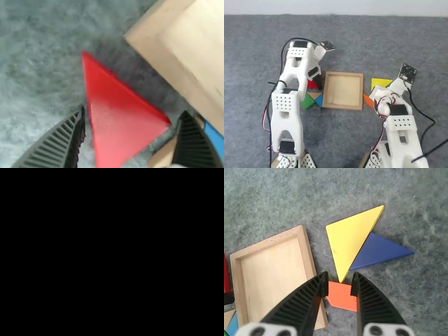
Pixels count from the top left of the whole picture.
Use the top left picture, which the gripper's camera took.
From the lens, the spot at (127, 138) is about twelve centimetres away.
In the real scene, the spot at (51, 125) and the red triangle seen at (119, 123) are separated by five centimetres, point to point.
From the viewpoint of this photo, the red triangle seen at (119, 123) is eleven centimetres away.
A straight line from the spot at (81, 19) to the spot at (127, 138) would be seven centimetres long.
The z-distance from the camera to the spot at (51, 125) is twelve centimetres.
Seen from the camera, the spot at (71, 58) lies at a depth of eleven centimetres.
The depth at the spot at (66, 30) is ten centimetres.
A string stretched from the spot at (71, 58) to the spot at (102, 95) would measure three centimetres.
